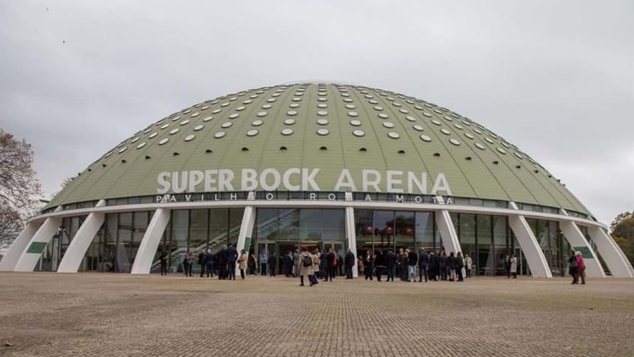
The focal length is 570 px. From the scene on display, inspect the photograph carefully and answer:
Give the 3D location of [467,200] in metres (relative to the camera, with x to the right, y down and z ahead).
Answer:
(10.36, 1.52, 39.50)

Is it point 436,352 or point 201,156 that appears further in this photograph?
point 201,156

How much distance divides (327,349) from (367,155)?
3364 cm

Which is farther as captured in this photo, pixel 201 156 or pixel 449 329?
pixel 201 156

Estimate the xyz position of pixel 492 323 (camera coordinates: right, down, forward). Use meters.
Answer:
(3.12, 2.58, 10.19)

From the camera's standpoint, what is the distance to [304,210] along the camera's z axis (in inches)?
1501

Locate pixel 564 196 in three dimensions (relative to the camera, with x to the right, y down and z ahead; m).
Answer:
(20.49, 1.45, 47.35)

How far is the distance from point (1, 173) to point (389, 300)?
30191 millimetres

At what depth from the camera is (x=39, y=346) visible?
7313 millimetres

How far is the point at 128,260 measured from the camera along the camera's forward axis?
4058 cm

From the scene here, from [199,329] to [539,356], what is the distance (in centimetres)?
511

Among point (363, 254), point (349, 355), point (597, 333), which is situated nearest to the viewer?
point (349, 355)

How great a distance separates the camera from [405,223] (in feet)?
128

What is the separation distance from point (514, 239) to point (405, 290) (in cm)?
2399

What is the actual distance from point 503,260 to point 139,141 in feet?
103

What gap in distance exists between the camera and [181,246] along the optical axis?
39563mm

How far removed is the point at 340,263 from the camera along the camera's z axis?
34.8 m

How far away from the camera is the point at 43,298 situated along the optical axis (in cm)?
1484

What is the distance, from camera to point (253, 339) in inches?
320

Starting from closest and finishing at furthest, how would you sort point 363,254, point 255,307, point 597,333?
point 597,333, point 255,307, point 363,254

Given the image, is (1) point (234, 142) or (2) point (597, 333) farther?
(1) point (234, 142)

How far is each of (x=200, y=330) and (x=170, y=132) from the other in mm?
40094

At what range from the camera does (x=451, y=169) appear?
1629 inches
